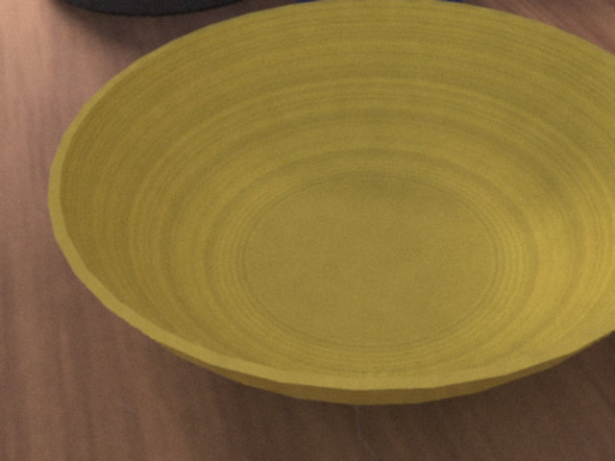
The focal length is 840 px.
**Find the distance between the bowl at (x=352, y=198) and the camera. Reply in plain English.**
Relative to the camera, the bowl at (x=352, y=198) sits at a depth of 27.7 centimeters.

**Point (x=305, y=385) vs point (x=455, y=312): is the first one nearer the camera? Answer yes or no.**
Yes

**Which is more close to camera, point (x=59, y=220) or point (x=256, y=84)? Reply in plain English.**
Comparing point (x=59, y=220) and point (x=256, y=84), the smaller distance from the camera belongs to point (x=59, y=220).

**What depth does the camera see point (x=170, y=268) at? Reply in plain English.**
The estimated depth of point (x=170, y=268) from the camera is 24.1 centimeters.

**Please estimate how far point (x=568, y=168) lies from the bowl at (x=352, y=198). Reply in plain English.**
In the real scene, point (x=568, y=168) and the bowl at (x=352, y=198) are separated by 6.9 centimeters, point to point.

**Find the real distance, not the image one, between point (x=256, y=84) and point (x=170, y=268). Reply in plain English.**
The distance separating point (x=256, y=84) and point (x=170, y=268) is roughly 8.1 centimeters.

